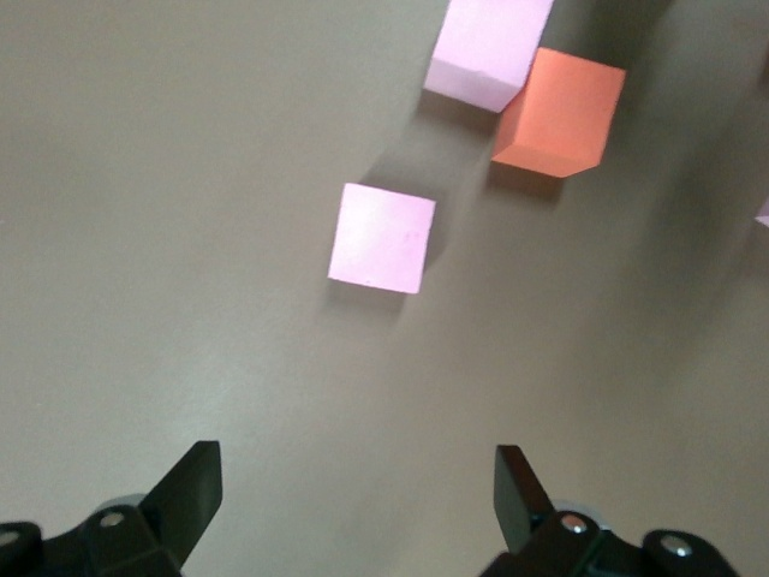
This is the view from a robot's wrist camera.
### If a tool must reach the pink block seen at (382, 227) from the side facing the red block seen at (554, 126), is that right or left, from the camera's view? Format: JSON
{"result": "right"}

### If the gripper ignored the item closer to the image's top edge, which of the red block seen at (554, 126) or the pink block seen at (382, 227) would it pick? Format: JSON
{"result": "the pink block"}

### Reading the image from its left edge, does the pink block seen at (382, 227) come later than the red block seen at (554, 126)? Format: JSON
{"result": "no"}

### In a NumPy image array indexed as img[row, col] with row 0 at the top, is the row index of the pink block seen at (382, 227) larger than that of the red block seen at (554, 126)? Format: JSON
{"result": "yes"}

